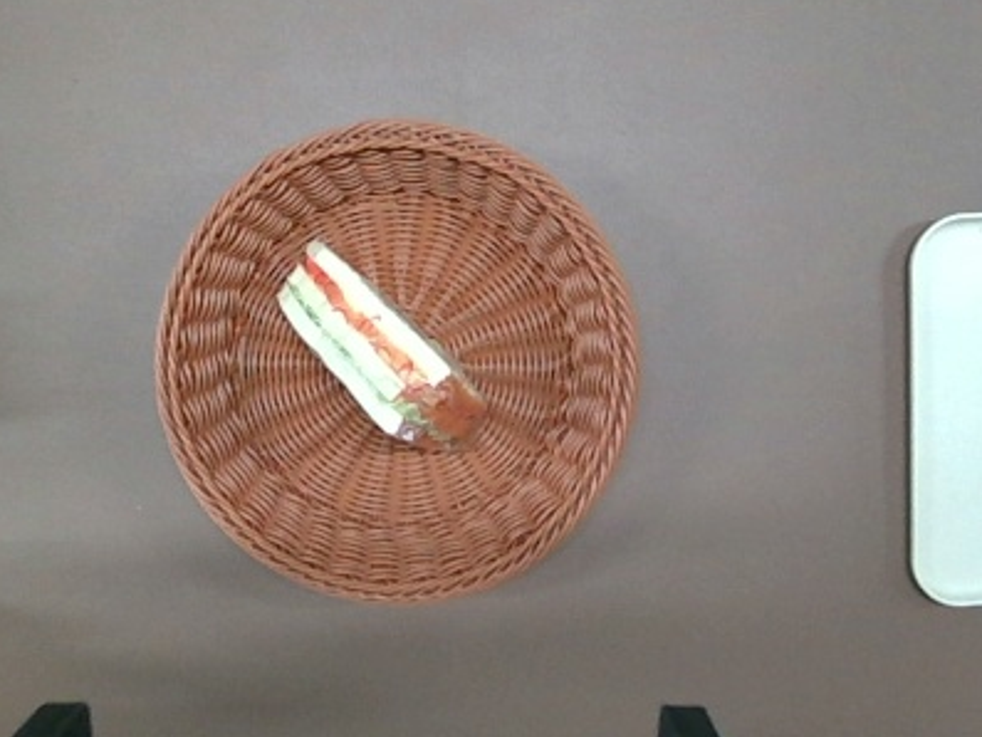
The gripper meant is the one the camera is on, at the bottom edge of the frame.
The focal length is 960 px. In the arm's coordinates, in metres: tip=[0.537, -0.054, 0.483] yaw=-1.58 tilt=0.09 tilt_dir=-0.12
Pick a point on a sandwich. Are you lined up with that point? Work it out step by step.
Sandwich: pixel (374, 347)
Spot straight below the gripper: (425, 440)
Gap right in the picture ≈ -0.026 m
Gap up in the picture ≈ 0.062 m
Picture right, in the arm's axes = (cos(yaw), sin(yaw)) = (cos(-1.58), sin(-1.58)) = (-0.009, -1.000)
Picture up, in the arm's axes = (-sin(yaw), cos(yaw)) = (1.000, -0.009)
Move = gap right · picture right + gap up · picture up = -0.026 · (-0.009, -1.000) + 0.062 · (1.000, -0.009) = (0.062, 0.025) m
New position = tip + move = (0.537, -0.054) + (0.062, 0.025) = (0.599, -0.029) m
Length of the move = √(0.062² + 0.025²) = 0.067 m
Lined up (within 0.02 m)? 0.067 ≥ 0.02, so no
